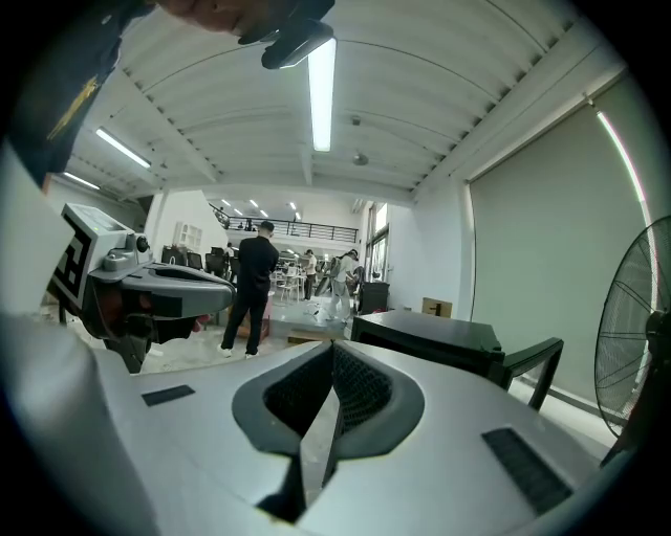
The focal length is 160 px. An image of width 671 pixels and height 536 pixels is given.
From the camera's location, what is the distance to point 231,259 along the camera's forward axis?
2.971 meters

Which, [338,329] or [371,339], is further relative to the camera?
[338,329]

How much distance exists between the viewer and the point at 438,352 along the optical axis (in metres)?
0.285

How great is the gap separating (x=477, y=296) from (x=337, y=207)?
14.225 feet

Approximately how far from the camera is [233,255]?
122.10 inches

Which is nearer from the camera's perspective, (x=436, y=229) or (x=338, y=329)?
(x=436, y=229)

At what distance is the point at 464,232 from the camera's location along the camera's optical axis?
1547 mm

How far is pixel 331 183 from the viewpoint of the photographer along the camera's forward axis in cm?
258.5

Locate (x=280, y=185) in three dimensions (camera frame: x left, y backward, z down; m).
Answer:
(0.959, -2.515, -1.394)

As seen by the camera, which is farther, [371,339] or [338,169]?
[338,169]

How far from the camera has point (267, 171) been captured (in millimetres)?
2465

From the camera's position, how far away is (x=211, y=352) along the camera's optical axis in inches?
62.69

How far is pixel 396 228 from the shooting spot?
342.3 centimetres

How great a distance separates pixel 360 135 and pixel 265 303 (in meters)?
2.388

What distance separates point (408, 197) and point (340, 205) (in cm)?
255.2

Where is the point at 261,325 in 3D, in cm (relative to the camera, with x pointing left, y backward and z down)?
(92.3, -180.5, 75.3)

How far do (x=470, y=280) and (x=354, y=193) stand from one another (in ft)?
7.212

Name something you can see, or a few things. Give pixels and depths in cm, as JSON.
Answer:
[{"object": "black fridge", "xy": [430, 333], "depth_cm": 35.4}]
